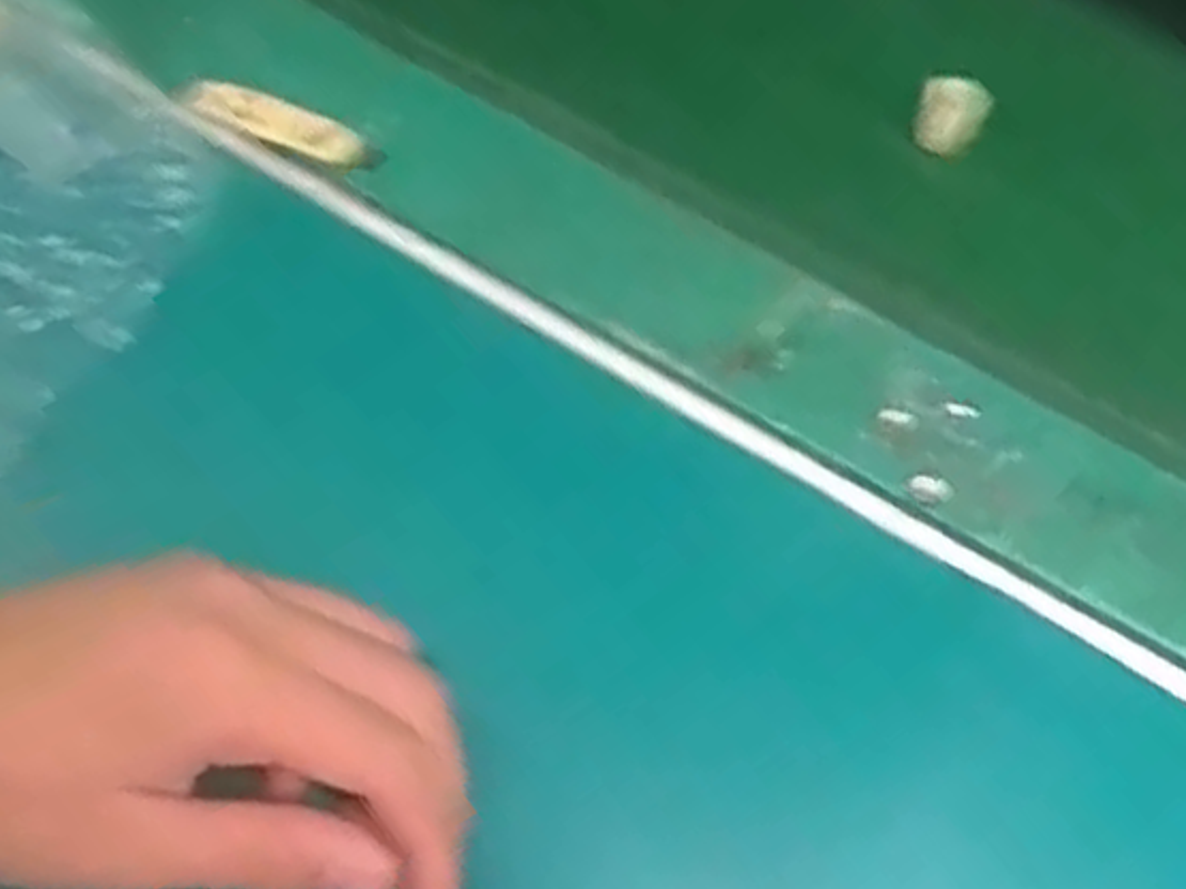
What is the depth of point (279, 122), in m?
0.492
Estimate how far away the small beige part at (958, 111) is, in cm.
50.7
